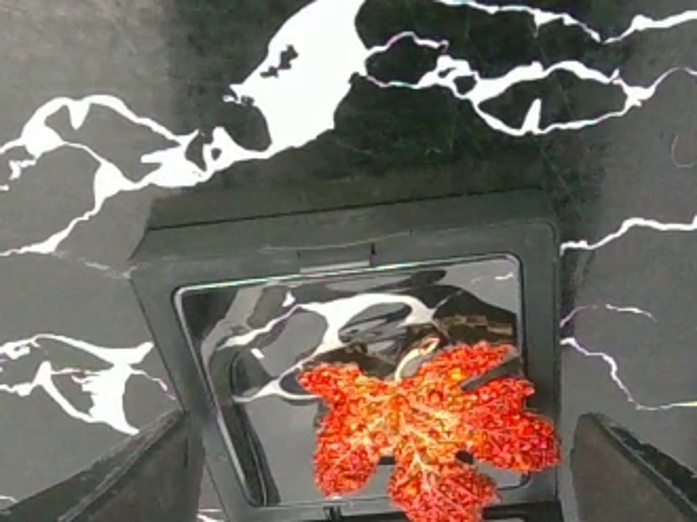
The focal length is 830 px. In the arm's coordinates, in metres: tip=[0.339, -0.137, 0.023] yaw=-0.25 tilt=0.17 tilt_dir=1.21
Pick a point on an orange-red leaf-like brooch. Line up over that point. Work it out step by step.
Orange-red leaf-like brooch: at (419, 419)
Where the gripper would land: (382, 421)
Error right in the image ≈ 0.007 m
Error up in the image ≈ 0.003 m
Image right, in the arm's axes = (cos(yaw), sin(yaw)) = (cos(-0.25), sin(-0.25)) = (0.969, -0.247)
Image up, in the arm's axes = (-sin(yaw), cos(yaw)) = (0.247, 0.969)
Move = error right × image right + error up × image up = 0.007 × (0.969, -0.247) + 0.003 × (0.247, 0.969) = (0.008, 0.001) m
Target = tip + move = (0.339, -0.137) + (0.008, 0.001) = (0.347, -0.136) m
Distance to move = √(0.008² + 0.001²) = 0.008 m
Lined up before moving (within 0.02 m)? 0.008 < 0.02, so yes
